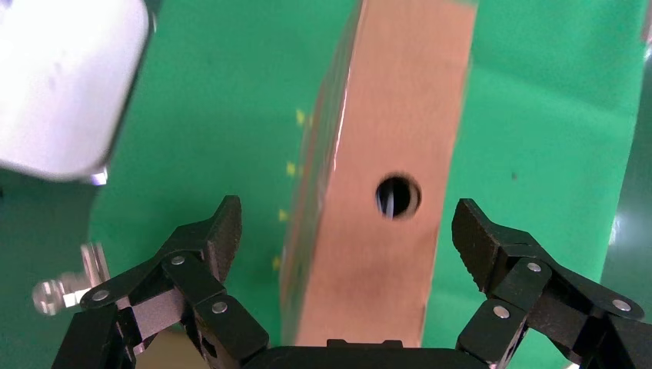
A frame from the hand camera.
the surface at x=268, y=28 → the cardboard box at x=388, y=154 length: 12.0 in
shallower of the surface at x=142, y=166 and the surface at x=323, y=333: the surface at x=323, y=333
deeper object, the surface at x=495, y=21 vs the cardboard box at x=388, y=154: the surface at x=495, y=21
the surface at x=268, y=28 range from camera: 15.0 in
